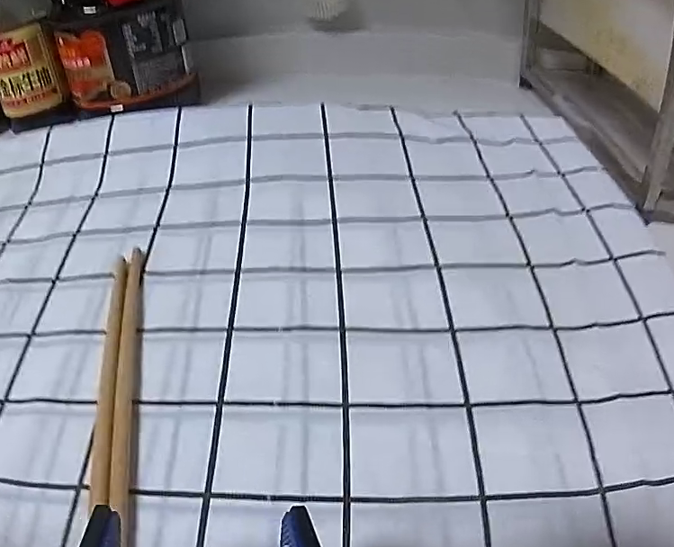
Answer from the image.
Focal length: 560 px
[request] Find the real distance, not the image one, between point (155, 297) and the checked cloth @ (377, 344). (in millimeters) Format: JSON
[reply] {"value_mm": 104}
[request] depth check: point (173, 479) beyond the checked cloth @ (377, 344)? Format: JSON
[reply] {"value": false}
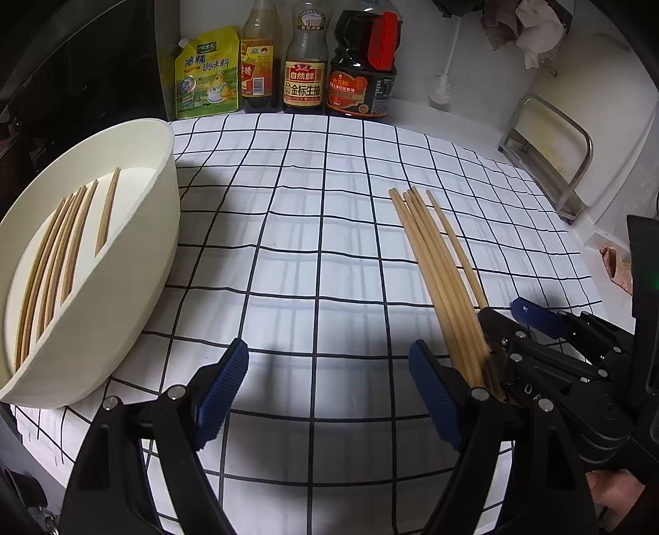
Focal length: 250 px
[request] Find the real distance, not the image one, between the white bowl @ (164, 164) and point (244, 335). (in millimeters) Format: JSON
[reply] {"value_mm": 115}
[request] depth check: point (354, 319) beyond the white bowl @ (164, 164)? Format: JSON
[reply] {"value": true}
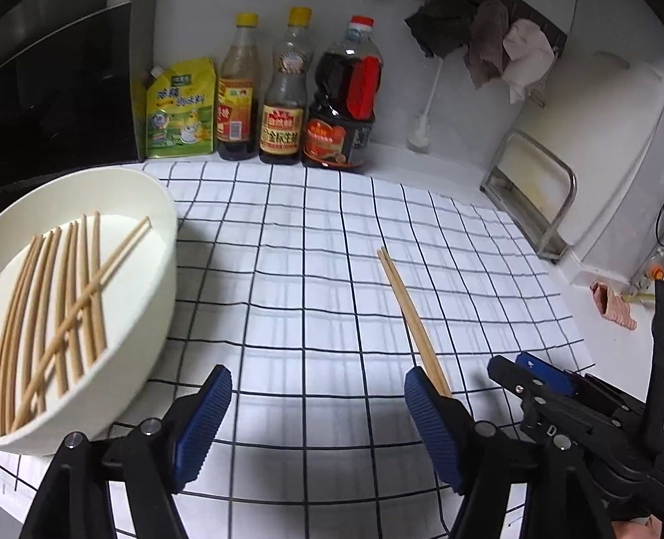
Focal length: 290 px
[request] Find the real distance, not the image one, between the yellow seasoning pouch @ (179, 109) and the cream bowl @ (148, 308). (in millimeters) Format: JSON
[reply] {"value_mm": 421}
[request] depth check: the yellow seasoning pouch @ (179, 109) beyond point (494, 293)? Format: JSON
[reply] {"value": true}
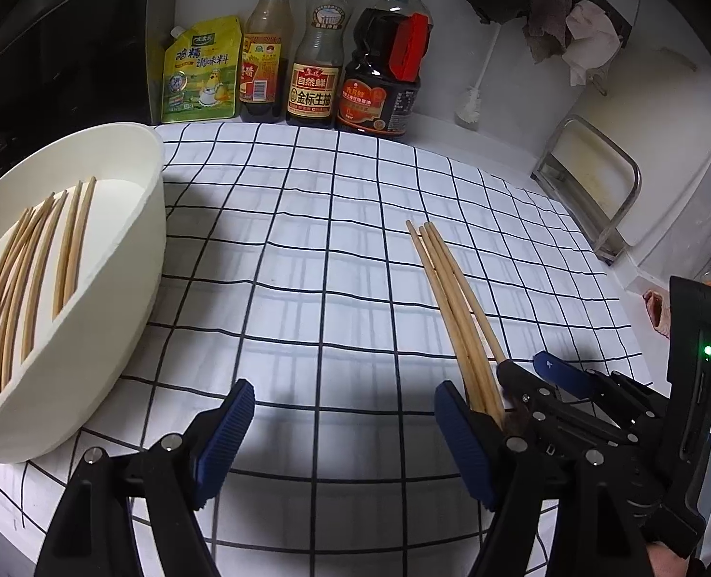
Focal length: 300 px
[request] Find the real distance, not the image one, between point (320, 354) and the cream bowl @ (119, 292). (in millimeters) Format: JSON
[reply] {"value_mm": 115}
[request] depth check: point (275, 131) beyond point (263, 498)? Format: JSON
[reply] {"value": true}
